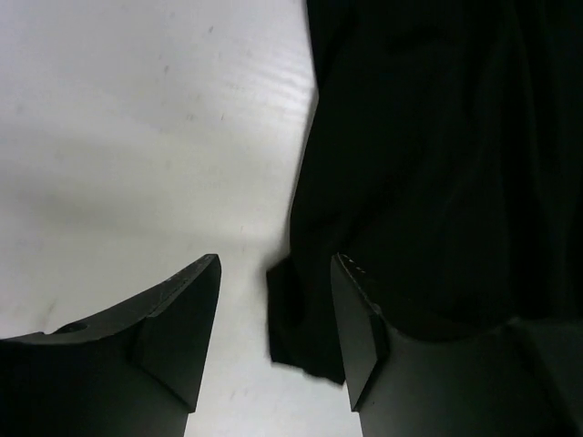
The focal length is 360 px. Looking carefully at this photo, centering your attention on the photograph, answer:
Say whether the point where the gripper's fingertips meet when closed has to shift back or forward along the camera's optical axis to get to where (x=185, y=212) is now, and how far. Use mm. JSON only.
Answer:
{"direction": "forward", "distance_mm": 41}

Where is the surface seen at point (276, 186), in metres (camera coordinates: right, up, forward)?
(-0.005, 0.021, 0.201)

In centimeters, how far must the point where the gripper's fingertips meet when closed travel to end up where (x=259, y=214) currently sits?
5.8

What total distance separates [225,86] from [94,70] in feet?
0.201

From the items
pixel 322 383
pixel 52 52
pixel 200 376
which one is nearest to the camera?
pixel 200 376

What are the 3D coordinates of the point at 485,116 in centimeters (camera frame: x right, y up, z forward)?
(12.2, 6.5, 21.4)

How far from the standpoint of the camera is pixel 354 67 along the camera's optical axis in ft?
0.629

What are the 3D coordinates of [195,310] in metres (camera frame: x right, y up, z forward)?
(-0.029, -0.028, 0.115)

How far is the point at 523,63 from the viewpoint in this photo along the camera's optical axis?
212 mm

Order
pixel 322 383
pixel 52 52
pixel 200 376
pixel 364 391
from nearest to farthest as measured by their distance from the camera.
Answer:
pixel 364 391 → pixel 200 376 → pixel 52 52 → pixel 322 383

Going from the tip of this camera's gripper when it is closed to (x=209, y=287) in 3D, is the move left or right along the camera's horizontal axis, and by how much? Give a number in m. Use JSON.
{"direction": "left", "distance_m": 0.024}

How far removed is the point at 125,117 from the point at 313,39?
0.104m

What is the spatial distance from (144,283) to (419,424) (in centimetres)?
16.6

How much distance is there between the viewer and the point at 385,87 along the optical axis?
0.651 feet

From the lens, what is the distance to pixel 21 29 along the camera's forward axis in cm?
15.4

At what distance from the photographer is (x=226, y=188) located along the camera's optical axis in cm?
19.3

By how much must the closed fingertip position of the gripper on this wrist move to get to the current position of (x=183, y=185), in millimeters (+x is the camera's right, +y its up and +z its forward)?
(-49, 37, 38)

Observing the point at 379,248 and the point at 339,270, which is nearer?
the point at 339,270

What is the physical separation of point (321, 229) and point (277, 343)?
7.8 cm

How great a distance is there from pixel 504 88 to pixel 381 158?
3.58 inches

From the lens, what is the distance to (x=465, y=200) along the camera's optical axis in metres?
0.228

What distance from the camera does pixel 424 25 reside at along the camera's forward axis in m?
0.195

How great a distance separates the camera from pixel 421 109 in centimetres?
20.5

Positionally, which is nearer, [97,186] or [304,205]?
[97,186]

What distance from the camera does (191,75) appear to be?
176 millimetres

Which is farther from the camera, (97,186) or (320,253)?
(320,253)

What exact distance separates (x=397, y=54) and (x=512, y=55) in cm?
7.7
